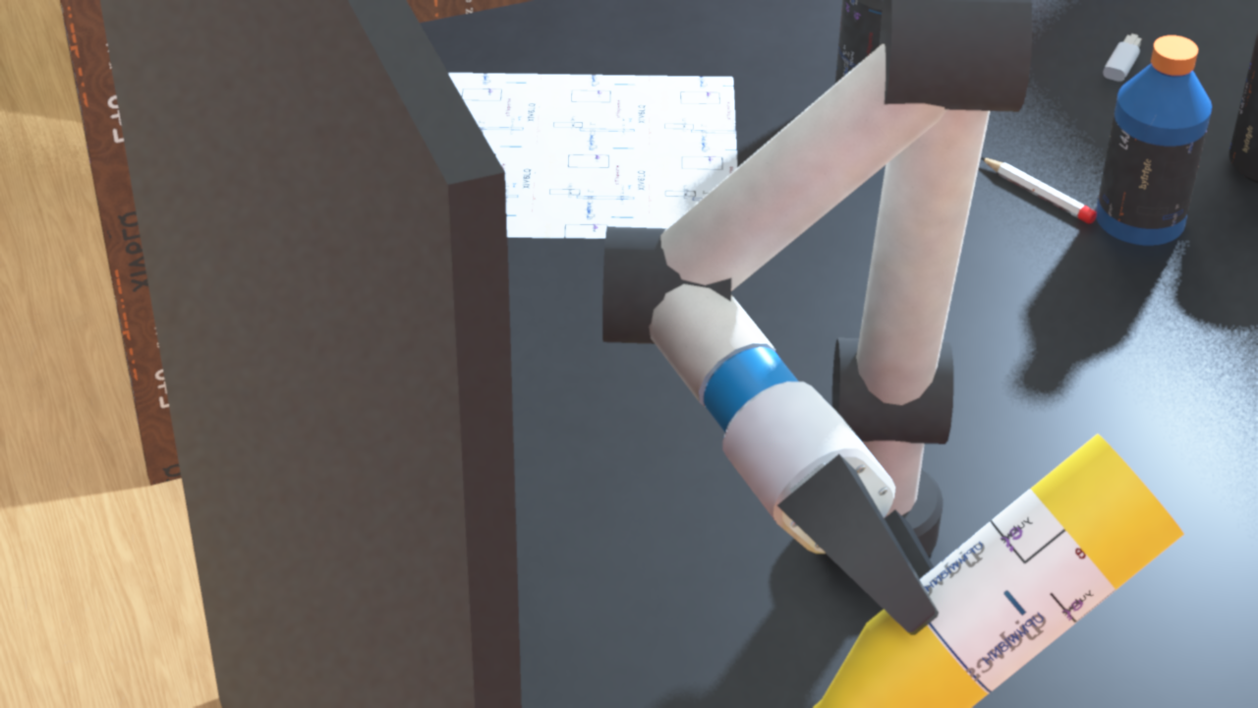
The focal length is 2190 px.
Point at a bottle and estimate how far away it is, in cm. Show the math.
Position in the image: (1155, 147)
Edge pixels: (1133, 243), (1179, 37)
Size in pixels = √((1179 − 1133)² + (243 − 37)²) = 211 px
Actual size ≈ 15.7 cm
Distance = focal length × actual size / size in pixels = 2190 × 15.7 / 211 = 163.0 cm
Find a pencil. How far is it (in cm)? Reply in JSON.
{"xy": [1042, 191], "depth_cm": 163.7}
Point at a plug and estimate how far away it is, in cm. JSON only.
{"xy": [1122, 58], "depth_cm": 176.5}
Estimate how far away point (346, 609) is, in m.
1.189
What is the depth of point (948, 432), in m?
1.281
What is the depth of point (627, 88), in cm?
174.5
